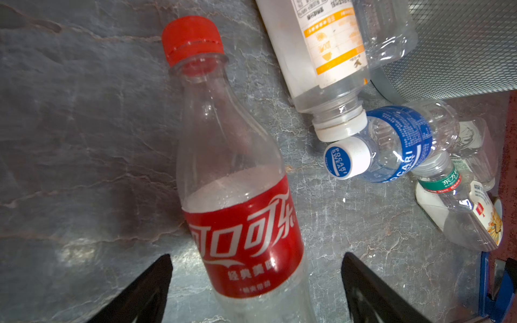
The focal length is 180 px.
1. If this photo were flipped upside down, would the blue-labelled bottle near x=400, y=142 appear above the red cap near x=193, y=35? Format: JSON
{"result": "yes"}
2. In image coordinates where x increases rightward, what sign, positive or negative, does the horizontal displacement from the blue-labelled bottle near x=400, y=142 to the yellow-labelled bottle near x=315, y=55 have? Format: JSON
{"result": "negative"}
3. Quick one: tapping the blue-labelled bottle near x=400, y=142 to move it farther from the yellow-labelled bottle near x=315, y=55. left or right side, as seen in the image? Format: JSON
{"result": "left"}
